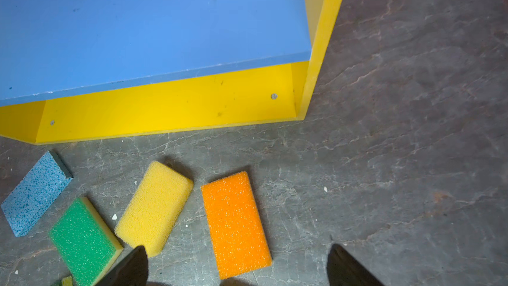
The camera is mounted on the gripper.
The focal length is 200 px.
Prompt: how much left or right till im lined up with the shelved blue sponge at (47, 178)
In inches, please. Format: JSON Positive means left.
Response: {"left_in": 13.1}

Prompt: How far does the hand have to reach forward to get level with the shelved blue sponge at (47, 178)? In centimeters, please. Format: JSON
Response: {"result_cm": 22.6}

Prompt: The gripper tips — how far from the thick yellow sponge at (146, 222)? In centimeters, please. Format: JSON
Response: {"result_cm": 23.0}

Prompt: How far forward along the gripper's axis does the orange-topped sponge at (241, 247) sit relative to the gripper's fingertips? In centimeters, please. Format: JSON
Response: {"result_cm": 11.2}

